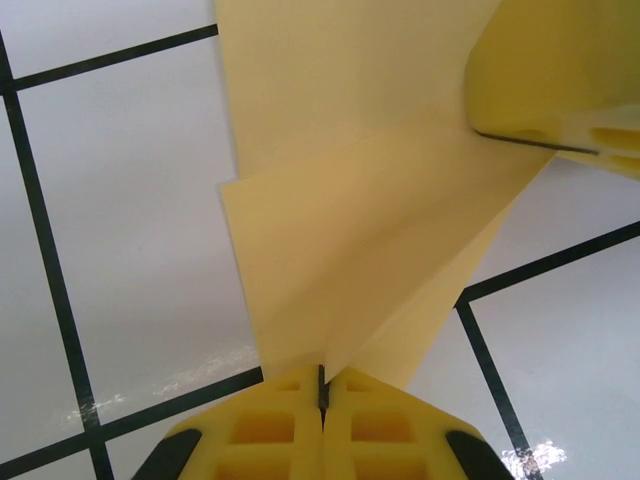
* **left or right from the fingertips to the paper near (367, 207):** right
* **Wrist camera up/down from the gripper's centerline toward the paper near (367, 207):** up
* **the paper near (367, 207) depth along approach from the gripper tips:** 3.5 cm
